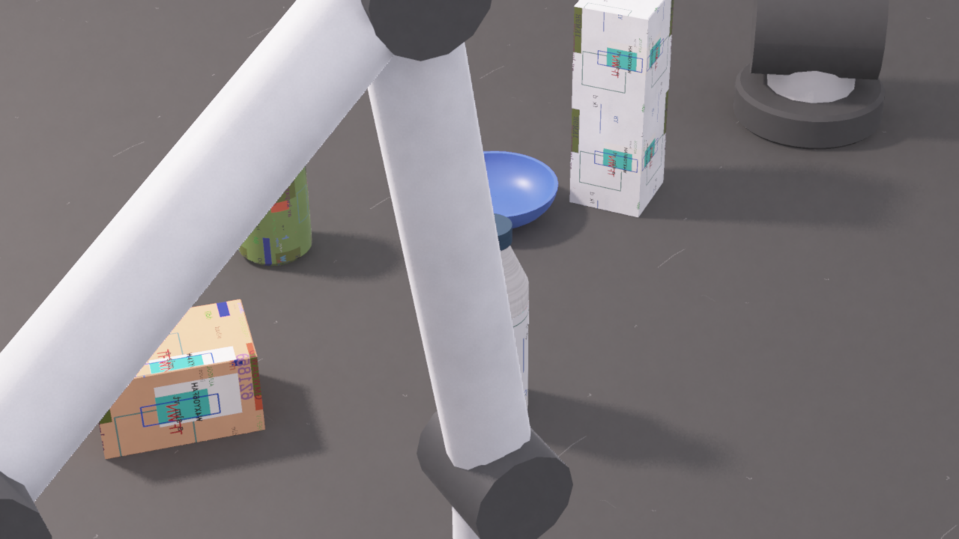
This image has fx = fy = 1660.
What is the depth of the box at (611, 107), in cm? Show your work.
Physical size ≈ 8.5 cm
Edges: (571, 106), (667, 109)
Size in the image = √((667 - 571)² + (109 - 106)²) = 96 px
Depth = focal length × physical size / size in the image = 1660 × 8.5 / 96 = 147.0 cm
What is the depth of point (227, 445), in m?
1.182
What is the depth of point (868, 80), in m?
1.556
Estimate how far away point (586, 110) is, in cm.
139.1
